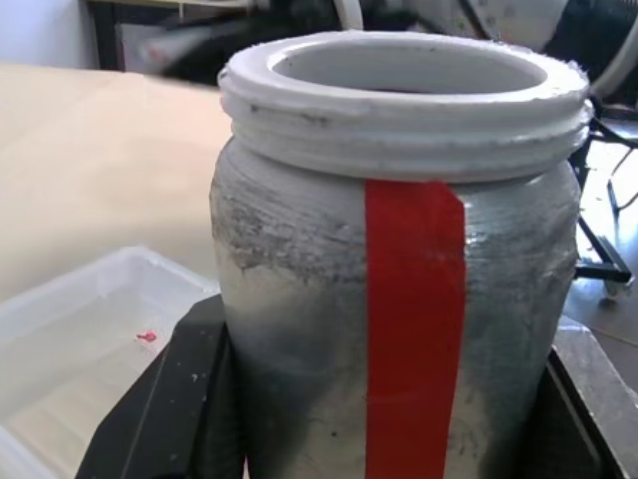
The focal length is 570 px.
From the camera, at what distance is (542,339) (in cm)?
6.5

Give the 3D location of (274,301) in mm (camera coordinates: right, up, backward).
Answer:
(-5, -7, -62)

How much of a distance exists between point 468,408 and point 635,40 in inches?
14.03

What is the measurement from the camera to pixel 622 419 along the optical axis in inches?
2.42

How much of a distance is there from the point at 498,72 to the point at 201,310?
2.03 inches

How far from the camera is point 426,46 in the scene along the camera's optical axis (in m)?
0.078

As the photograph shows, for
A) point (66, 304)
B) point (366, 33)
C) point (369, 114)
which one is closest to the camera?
point (369, 114)

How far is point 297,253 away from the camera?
0.059 m

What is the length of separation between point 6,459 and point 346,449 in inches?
7.09

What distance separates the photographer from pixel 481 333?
0.060 meters

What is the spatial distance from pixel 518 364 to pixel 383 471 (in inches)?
0.80

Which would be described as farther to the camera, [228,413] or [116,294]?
[116,294]

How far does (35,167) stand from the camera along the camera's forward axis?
16.80 inches

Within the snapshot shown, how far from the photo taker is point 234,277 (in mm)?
66

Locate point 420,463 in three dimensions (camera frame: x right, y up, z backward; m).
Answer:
(0.012, -0.027, -0.066)

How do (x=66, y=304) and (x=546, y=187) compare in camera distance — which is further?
(x=66, y=304)

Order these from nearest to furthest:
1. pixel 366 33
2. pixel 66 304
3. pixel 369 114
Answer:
pixel 369 114
pixel 366 33
pixel 66 304

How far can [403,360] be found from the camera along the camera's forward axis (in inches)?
2.36

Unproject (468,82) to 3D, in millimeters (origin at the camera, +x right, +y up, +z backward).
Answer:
(20, 21, -77)

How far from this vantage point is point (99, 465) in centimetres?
6.0

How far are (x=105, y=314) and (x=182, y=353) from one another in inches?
8.35

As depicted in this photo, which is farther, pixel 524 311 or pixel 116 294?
pixel 116 294

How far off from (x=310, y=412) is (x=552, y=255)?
0.033m
